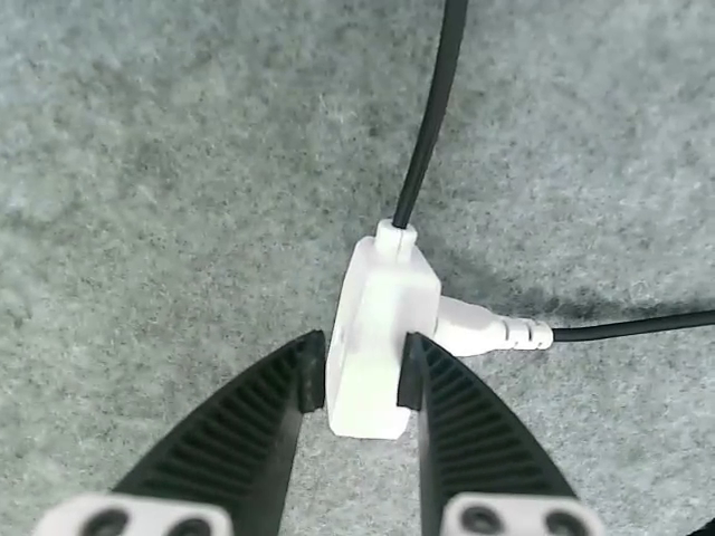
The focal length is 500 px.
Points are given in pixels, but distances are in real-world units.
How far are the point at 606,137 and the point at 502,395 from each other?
0.085 metres

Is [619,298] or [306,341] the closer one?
[306,341]

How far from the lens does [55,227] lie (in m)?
0.145

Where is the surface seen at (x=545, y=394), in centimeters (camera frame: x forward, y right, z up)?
(16.4, 5.7, -4.1)

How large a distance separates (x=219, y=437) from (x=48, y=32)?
0.109 m

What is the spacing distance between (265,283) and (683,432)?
14.6 centimetres

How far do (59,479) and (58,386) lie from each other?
0.139 feet

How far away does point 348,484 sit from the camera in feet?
0.597

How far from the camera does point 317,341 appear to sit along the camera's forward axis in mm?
124

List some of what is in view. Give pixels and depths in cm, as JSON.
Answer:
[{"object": "plug", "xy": [492, 331], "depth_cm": 14.1}, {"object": "outlet block", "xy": [380, 324], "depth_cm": 12.9}]

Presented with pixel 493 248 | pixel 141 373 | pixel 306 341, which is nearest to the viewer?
pixel 306 341

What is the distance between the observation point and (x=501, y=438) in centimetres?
9.3

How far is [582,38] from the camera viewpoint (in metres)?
0.123

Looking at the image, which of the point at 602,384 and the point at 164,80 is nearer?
the point at 164,80

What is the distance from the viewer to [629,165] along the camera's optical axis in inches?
5.29

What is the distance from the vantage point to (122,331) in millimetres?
159

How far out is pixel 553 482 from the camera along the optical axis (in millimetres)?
83

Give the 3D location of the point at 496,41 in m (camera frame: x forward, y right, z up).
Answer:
(0.123, 0.031, 0.055)
